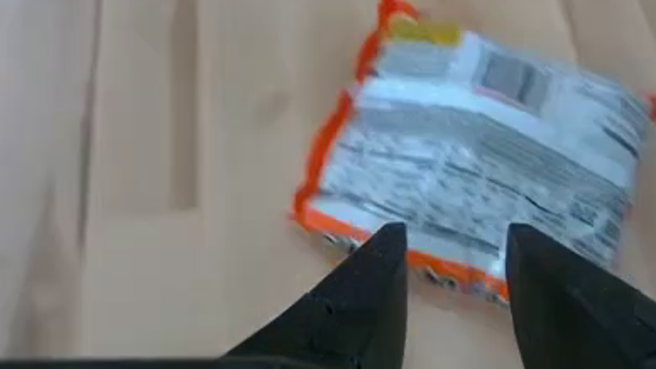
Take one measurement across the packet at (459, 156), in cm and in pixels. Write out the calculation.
Real size ≈ 12.1 cm
Edges: (337, 108), (622, 220)
Apparent size = √((622 - 337)² + (220 - 108)²) = 306 px
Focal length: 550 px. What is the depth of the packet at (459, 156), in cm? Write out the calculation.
Depth = focal length × real size / apparent size = 550 × 12.1 / 306 = 21.7 cm
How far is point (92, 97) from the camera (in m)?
0.235
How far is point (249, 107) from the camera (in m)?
0.239
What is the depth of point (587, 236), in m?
0.203
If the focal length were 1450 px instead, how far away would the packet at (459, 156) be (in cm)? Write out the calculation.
Depth = focal length × real size / apparent size = 1450 × 12.1 / 306 = 57.3 cm
